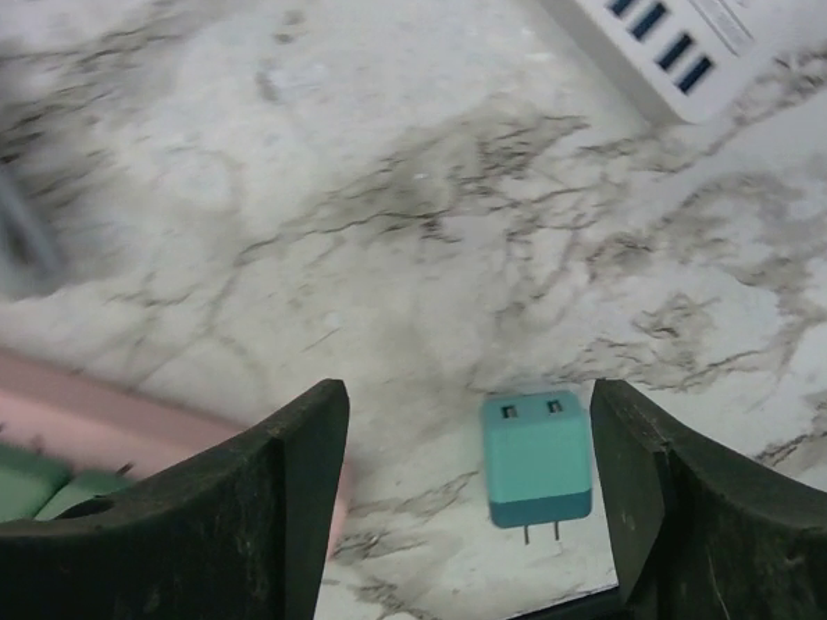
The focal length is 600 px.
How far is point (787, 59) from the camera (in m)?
0.216
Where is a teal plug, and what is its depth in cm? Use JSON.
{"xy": [538, 458], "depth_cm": 22.7}
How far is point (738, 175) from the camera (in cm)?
22.8
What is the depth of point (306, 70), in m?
0.202
